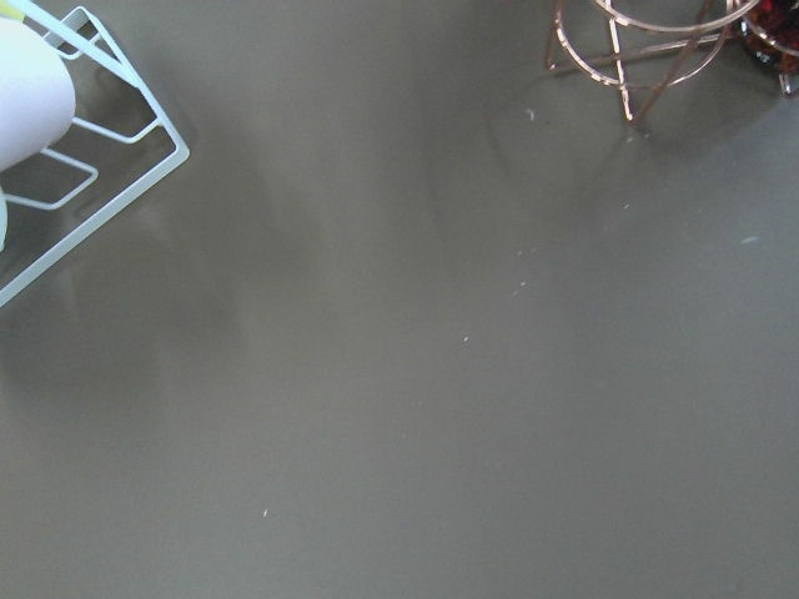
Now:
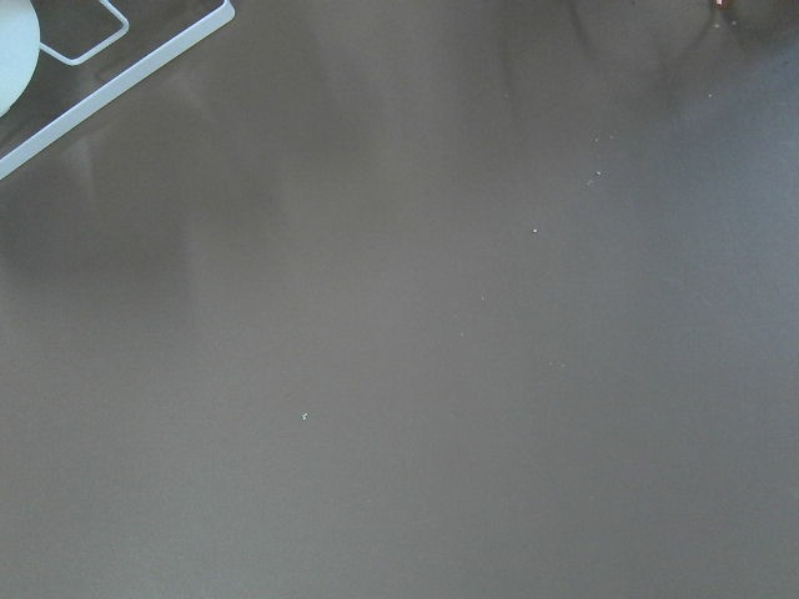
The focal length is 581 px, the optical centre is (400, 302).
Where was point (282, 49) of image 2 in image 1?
[234, 181]
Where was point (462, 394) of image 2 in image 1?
[404, 494]
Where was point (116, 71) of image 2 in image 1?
[93, 209]
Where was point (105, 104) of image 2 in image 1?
[84, 237]
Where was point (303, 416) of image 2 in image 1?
[264, 513]
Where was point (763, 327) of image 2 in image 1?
[687, 427]
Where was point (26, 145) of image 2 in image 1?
[20, 278]
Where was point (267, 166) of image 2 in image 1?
[224, 288]
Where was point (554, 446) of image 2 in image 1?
[491, 542]
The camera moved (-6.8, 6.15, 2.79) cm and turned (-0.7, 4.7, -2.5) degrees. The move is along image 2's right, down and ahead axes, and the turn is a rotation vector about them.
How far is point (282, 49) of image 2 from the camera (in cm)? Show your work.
Same point in image 1: (234, 181)
Lens distortion: small
Corrected for the turn = (234, 181) rotated by (0.7, -4.7, 2.5) degrees = (186, 162)
Disparity in y = 162 - 49 = 113 px
Pixels from centre = 162 - 302 = -140 px
Depth = (focal length × move down - pixels from centre × move ahead) / disparity = (581 × 6.15 - (-140) × 2.79) / 113 = (3573.15 - (-390.6)) / 113 = 3963.75 / 113 = 35.1 cm
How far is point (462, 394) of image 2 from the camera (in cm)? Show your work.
Same point in image 1: (404, 494)
Lens distortion: small
Corrected for the turn = (404, 494) rotated by (0.7, -4.7, 2.5) degrees = (348, 486)
Disparity in x = 348 - 462 = -114 px
Pixels from centre = 348 - 400 = -52 px
Depth = (focal length × move right - pixels from centre × move ahead) / disparity = (581 × (-6.8) - (-52) × 2.79) / (-114) = (-3950.8 - (-145.08)) / (-114) = -3805.72 / (-114) = 33.4 cm
